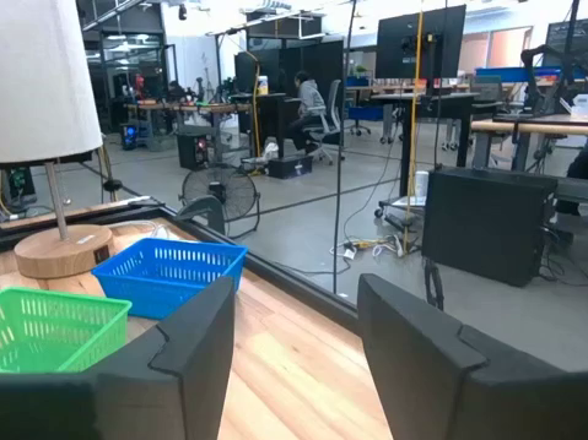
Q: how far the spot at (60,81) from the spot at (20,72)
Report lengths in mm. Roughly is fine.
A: 44 mm
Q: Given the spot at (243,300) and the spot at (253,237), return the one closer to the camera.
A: The spot at (243,300)
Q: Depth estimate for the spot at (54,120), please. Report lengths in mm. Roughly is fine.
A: 476 mm
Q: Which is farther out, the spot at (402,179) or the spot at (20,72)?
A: The spot at (402,179)
